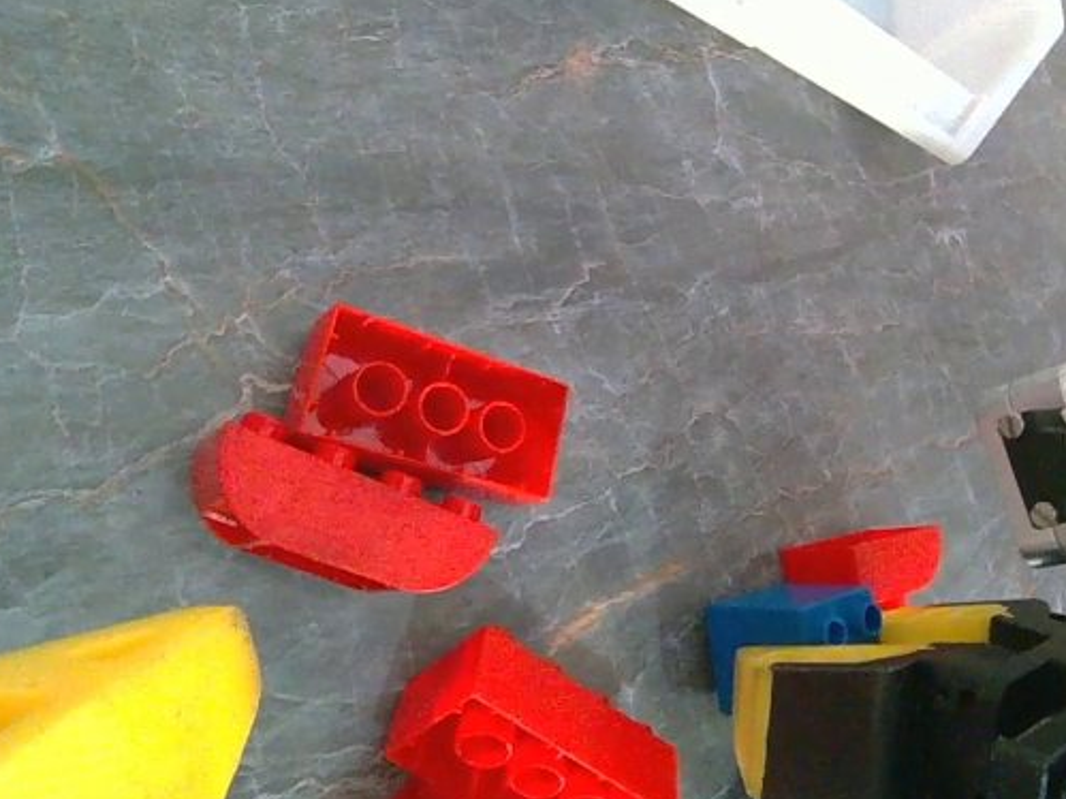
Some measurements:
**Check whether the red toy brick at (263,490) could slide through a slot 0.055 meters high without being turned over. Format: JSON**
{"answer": true}

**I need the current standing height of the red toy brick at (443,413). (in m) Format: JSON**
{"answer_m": 0.024}

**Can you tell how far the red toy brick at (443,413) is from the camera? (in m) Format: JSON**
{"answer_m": 0.207}

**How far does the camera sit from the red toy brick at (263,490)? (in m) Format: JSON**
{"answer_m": 0.165}

